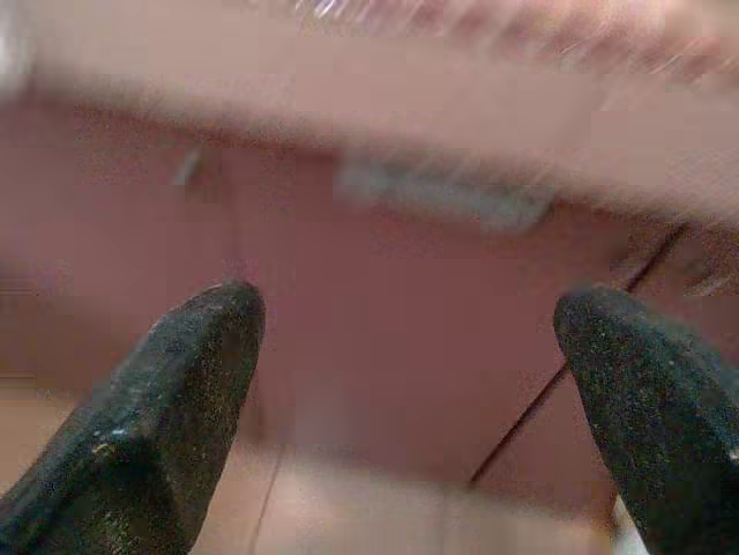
Operator: Which is the more distant of the spot at (x=268, y=117) and the spot at (x=191, y=389)? Reply in plain English.
Robot: Looks like the spot at (x=268, y=117).
Operator: Can you see whether the spot at (x=300, y=63) or the spot at (x=492, y=211) is farther from the camera? Reply in plain English.
Robot: The spot at (x=492, y=211), it's more distant.
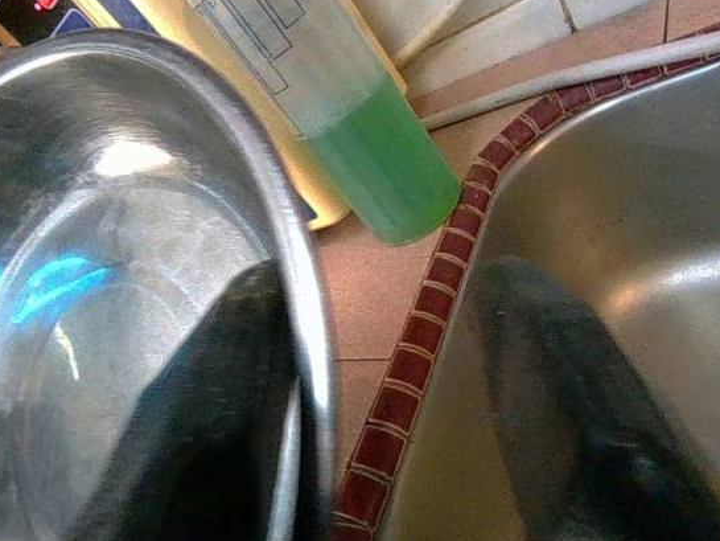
Operator: Which is the more distant of the spot at (x=608, y=210) and the bowl at (x=74, y=245)? Reply in plain English.
Robot: Looks like the spot at (x=608, y=210).
